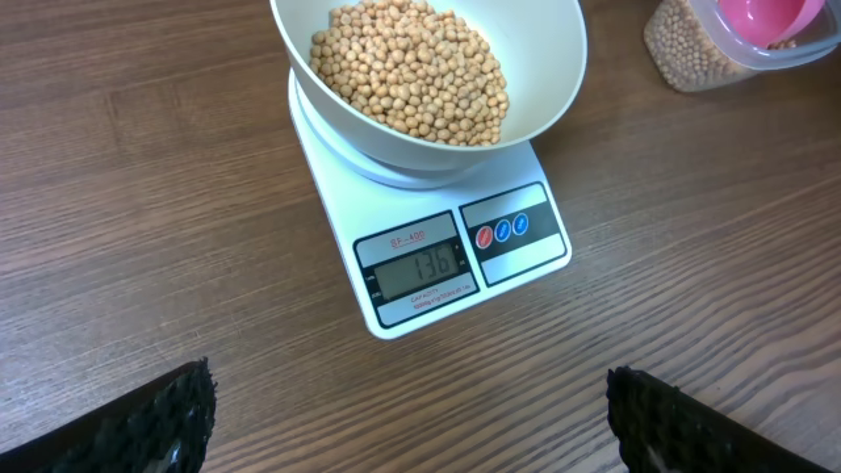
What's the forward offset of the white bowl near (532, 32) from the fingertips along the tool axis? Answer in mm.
222 mm
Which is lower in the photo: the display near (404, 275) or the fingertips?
The fingertips
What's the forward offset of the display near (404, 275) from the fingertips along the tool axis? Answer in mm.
151 mm
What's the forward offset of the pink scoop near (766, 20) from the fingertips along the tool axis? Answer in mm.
323 mm
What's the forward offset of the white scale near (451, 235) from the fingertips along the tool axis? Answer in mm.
173 mm
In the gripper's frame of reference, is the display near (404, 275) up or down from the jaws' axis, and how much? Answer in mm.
Down by 61 mm
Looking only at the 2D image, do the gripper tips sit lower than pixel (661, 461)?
No
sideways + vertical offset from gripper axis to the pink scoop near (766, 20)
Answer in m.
Right by 0.285 m, up by 0.080 m
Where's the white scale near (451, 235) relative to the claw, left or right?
Right
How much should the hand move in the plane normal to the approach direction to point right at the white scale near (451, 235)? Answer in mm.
Right by 19 mm, down by 46 mm
